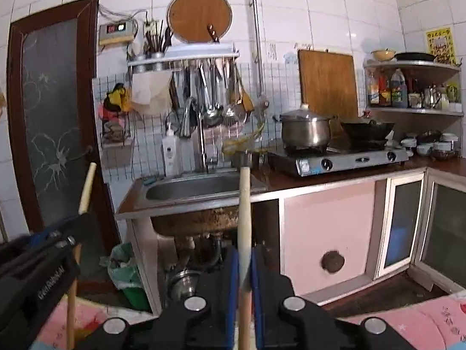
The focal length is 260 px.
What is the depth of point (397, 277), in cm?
140.0
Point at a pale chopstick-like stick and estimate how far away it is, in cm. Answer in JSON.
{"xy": [71, 321], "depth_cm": 13.7}
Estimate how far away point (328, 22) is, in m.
1.470
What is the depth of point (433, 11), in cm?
126.6
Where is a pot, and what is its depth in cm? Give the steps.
Pixel: (304, 127)
Edges: (281, 127), (329, 125)
Span in pixels = sqrt((329 - 281)**2 + (127 - 125)**2) = 48 px
Actual span ~ 23.0 cm
Depth = focal length * actual span / span in pixels = 260 * 23.0 / 48 = 124.6 cm
